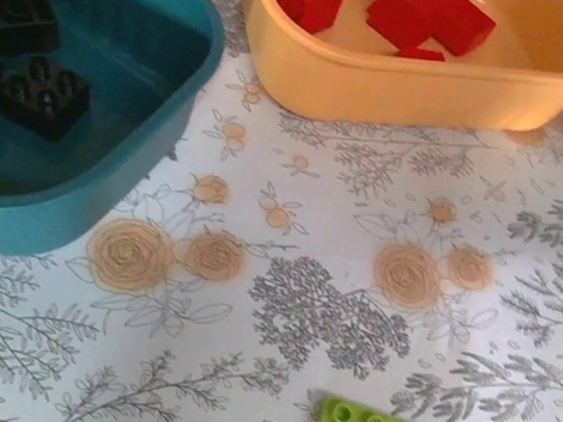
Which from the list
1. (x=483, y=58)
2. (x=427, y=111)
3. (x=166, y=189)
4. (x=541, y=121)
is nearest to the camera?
(x=166, y=189)

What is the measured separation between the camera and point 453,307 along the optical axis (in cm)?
29.8

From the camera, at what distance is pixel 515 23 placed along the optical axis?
1.425 feet

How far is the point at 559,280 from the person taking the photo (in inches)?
12.93

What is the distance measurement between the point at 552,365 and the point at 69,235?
0.259m

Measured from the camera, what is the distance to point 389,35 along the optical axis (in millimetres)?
395

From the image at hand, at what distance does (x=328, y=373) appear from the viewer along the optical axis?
259 millimetres

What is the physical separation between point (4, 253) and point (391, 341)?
18.8 centimetres

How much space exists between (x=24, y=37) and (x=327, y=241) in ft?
0.636

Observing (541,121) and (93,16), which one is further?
(541,121)

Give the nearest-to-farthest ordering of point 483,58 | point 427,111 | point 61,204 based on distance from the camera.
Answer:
1. point 61,204
2. point 427,111
3. point 483,58

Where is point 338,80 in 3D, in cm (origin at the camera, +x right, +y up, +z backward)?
(3.1, 7.0, -30.0)

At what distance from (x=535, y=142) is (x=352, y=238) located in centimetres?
17.7

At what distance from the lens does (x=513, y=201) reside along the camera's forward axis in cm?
35.3

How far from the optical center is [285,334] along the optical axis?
26.3cm

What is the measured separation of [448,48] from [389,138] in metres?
0.109

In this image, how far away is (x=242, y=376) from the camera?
0.810 ft

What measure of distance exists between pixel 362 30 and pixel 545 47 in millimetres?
140

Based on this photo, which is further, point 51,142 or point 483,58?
point 483,58

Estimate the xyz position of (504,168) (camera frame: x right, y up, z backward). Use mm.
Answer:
(149, 28, -367)

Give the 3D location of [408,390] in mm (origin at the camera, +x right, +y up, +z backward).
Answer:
(63, -88, -265)

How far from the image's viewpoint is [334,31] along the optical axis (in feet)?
1.267

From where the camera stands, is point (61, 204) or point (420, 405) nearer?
point (61, 204)
